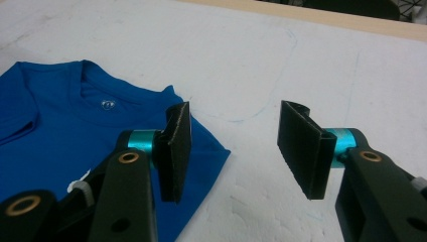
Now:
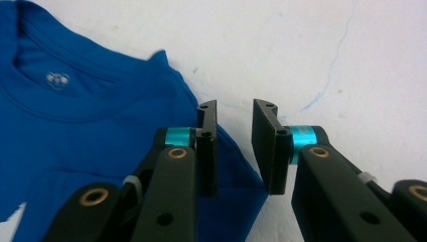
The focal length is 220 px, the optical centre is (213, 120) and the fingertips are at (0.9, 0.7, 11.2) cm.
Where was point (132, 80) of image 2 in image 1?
[153, 102]
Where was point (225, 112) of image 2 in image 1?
[208, 120]
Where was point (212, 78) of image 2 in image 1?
[201, 101]
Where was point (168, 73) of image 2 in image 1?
[174, 97]
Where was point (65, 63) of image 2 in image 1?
[111, 95]
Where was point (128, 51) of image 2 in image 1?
[150, 88]
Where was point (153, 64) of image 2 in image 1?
[165, 93]
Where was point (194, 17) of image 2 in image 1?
[191, 67]
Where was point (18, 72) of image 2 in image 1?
[84, 100]
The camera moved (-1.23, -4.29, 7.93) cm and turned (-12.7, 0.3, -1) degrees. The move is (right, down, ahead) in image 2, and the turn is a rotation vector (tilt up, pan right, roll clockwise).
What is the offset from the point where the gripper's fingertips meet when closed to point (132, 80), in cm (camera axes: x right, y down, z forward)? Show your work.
Same point in image 1: (153, 102)
Lens distortion: small
Without the rotation = (153, 102) rotated by (12.7, -0.3, 1) degrees = (150, 50)
Parallax in y = 50 - 80 = -30 px
Pixels from centre = 50 - 120 = -70 px
Depth = (focal length * move down - pixels from centre * move ahead) / parallax = (220 * (-4.29) - (-70) * 7.93) / (-30) = (-943.8 - (-555.1)) / (-30) = -388.7 / (-30) = 13.0 cm
Right of the camera = (x - centre x) * depth / focal length = (132 - 213) * 13.0 / 220 = -4.8 cm
Down from the camera = (y - centre y) * depth / focal length = (80 - 120) * 13.0 / 220 = -2.4 cm
From the fingertips = (right, down, depth) - fingertips = (-4.8, -2.4, 13.0) - (0.9, 0.7, 11.2) = (-5.7, -3.1, 1.8) cm
Would the fingertips close on that exact spot? no
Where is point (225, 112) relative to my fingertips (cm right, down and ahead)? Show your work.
Same point in image 1: (208, 120)
Lens distortion: small
Without the rotation = (208, 120) rotated by (12.7, -0.3, 1) degrees = (207, 70)
Parallax in y = 70 - 112 = -42 px
Pixels from centre = 70 - 120 = -50 px
Depth = (focal length * move down - pixels from centre * move ahead) / parallax = (220 * (-4.29) - (-50) * 7.93) / (-42) = (-943.8 - (-396.5)) / (-42) = -547.3 / (-42) = 13.0 cm
Right of the camera = (x - centre x) * depth / focal length = (225 - 213) * 13.0 / 220 = 0.7 cm
Down from the camera = (y - centre y) * depth / focal length = (112 - 120) * 13.0 / 220 = -0.5 cm
From the fingertips = (right, down, depth) - fingertips = (0.7, -0.5, 13.0) - (0.9, 0.7, 11.2) = (-0.2, -1.2, 1.8) cm
Would the fingertips close on that exact spot? no
